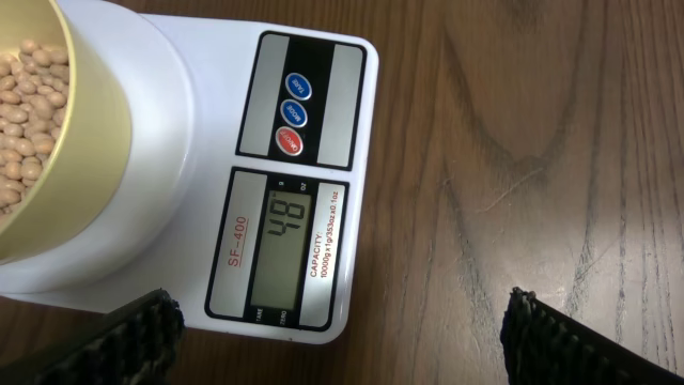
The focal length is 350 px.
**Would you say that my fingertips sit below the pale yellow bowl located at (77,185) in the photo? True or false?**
True.

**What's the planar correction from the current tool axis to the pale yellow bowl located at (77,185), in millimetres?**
You'd move 89 mm left and 23 mm up.

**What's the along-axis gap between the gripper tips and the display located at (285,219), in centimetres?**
Something like 6.8 cm.

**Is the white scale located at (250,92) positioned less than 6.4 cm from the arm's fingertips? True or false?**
false

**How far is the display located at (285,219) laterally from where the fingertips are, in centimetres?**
About 2.6 cm left, I think.

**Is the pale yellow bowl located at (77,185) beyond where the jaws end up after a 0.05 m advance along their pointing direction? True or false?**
false

